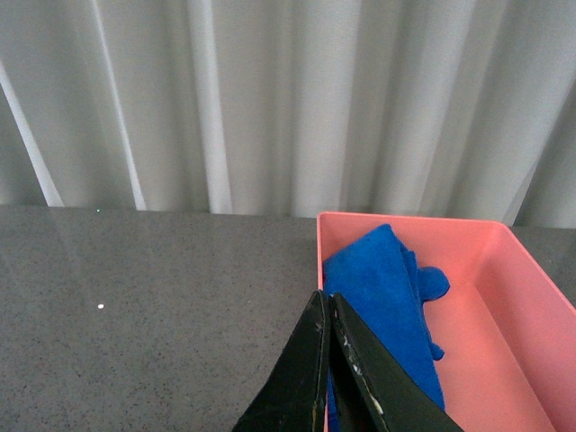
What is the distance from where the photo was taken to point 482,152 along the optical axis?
0.59 meters

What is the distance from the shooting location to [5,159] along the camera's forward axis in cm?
64.4

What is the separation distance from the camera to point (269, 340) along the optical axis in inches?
16.73

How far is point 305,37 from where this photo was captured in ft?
1.66

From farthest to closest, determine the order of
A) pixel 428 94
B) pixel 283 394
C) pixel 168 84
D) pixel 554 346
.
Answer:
pixel 168 84 > pixel 428 94 > pixel 554 346 > pixel 283 394

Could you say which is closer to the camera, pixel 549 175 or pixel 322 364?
pixel 322 364

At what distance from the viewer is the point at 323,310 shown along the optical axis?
0.09 meters

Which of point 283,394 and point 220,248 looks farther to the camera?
point 220,248

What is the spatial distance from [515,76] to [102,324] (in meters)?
0.66

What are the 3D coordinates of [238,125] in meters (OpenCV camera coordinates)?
(-0.080, -0.151, 0.569)

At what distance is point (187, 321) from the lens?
446 mm

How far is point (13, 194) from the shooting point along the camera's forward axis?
2.234 ft

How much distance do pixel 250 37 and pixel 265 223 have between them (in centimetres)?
30.2

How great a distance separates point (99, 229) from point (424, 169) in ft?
1.81

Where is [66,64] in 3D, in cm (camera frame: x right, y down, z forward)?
(-34.6, -24.3, 55.3)

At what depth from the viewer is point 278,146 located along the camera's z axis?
0.62 meters

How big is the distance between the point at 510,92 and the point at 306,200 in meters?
0.36

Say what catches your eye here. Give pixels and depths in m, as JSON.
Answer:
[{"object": "towel", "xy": [382, 298], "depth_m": 0.372}, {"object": "bin", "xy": [499, 307], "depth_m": 0.444}]
